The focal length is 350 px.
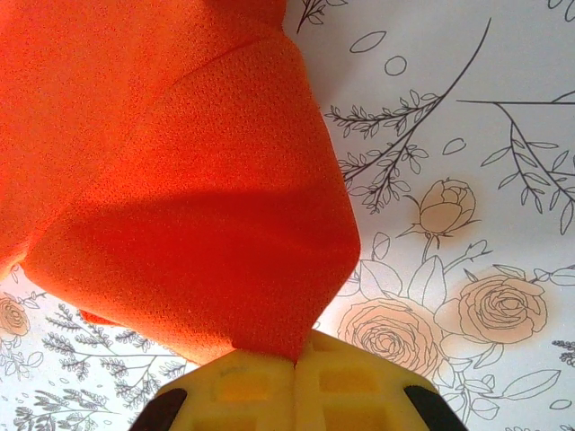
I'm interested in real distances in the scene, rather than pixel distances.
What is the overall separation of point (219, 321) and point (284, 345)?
1.9 centimetres

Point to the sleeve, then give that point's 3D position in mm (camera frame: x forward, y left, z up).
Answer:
[225, 224], at (101, 18, -3)

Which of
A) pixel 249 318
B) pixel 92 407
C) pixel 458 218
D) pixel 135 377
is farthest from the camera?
pixel 92 407

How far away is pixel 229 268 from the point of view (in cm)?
9.6

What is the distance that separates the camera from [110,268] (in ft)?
0.349

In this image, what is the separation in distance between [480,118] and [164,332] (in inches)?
4.29

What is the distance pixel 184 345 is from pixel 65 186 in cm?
10.1

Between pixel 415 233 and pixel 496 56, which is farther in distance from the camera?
pixel 415 233

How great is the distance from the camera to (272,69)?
0.309 ft

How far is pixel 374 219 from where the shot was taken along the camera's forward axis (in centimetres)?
12.2

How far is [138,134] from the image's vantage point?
4.31 inches

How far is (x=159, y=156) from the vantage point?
10.7cm

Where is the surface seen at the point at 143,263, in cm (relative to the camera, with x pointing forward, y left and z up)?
(10.4, 4.4, -1.4)

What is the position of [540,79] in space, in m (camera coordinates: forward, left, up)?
(0.096, -0.069, 0.037)

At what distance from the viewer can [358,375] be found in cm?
7.1

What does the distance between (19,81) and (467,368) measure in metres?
0.210

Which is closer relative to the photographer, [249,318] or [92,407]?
[249,318]

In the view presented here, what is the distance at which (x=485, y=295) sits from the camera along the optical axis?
0.384 ft
